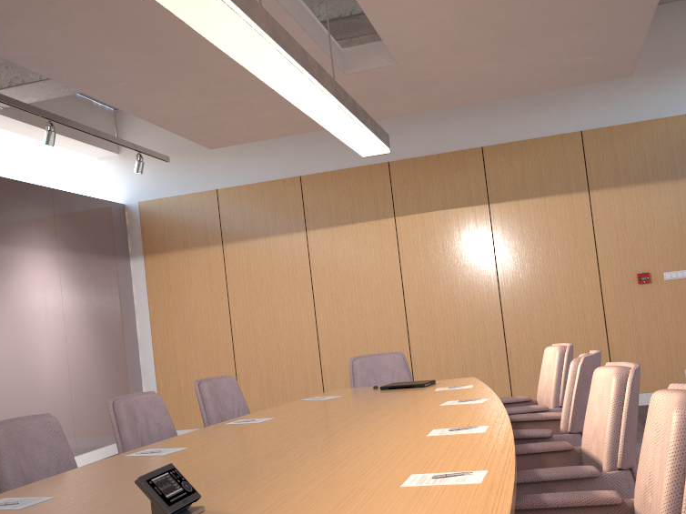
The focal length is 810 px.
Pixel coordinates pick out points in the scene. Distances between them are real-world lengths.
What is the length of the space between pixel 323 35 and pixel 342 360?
15.5 feet

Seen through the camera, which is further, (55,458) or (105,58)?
(105,58)

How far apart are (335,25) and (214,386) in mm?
3291

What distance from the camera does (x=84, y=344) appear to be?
8.99 meters

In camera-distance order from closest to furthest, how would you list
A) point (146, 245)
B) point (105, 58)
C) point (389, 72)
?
point (105, 58), point (389, 72), point (146, 245)

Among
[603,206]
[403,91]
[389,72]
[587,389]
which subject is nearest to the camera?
[587,389]

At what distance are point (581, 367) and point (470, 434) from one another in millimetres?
963

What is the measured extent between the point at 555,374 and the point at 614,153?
4738 millimetres

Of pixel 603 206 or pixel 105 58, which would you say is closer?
pixel 105 58

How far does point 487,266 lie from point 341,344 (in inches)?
75.7

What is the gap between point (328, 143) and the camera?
9662 millimetres

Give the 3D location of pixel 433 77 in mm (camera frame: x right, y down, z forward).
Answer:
(722, -1428, 6497)

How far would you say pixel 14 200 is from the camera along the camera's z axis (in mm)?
8137

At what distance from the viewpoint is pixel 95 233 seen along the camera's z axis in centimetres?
953

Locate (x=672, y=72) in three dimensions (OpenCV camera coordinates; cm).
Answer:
(353, -198, 874)

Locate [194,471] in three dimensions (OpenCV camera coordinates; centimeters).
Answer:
(-55, 79, 293)

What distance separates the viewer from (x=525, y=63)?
6.38m

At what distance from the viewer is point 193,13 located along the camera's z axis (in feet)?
9.61

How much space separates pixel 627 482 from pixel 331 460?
106 centimetres

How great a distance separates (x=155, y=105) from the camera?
6.41 meters

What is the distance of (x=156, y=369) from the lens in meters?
10.1

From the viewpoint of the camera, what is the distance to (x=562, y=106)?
9.01 meters
